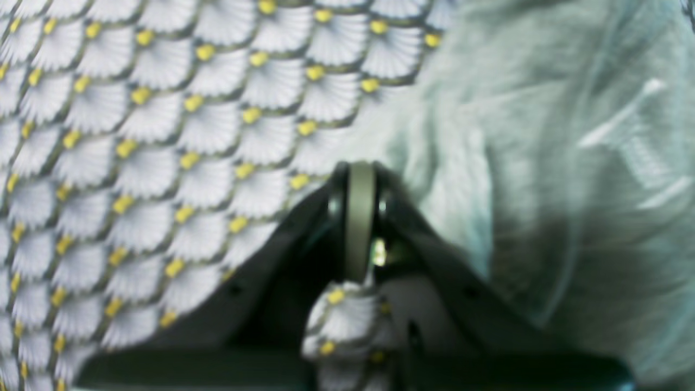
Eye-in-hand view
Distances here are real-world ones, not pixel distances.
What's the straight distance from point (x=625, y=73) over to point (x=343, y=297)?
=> Close to 166 mm.
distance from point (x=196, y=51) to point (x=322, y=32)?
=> That's roughly 56 mm.
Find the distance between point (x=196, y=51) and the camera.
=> Its depth is about 130 mm.
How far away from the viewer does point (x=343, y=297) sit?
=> That's 138 mm.
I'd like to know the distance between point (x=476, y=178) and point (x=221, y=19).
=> ~136 mm
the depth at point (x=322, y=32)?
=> That's 133 mm.
